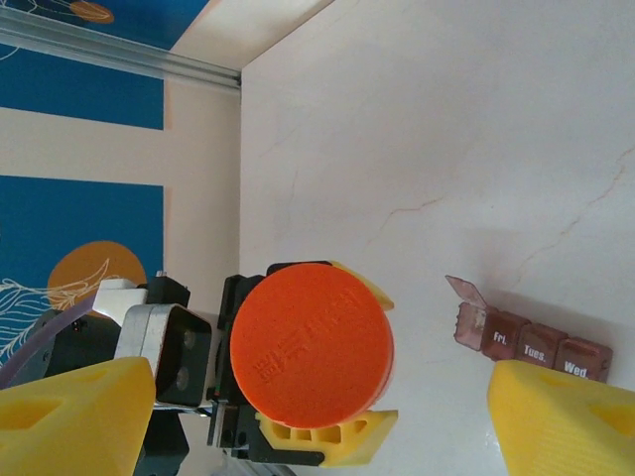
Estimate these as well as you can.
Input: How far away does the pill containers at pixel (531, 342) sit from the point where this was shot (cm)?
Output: 29.9cm
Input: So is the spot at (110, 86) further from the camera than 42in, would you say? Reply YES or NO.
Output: NO
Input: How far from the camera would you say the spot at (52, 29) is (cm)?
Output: 62.2cm
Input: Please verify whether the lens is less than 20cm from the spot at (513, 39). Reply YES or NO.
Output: NO
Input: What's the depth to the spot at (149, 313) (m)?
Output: 0.170m
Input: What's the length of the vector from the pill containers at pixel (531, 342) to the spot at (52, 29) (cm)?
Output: 79.2cm
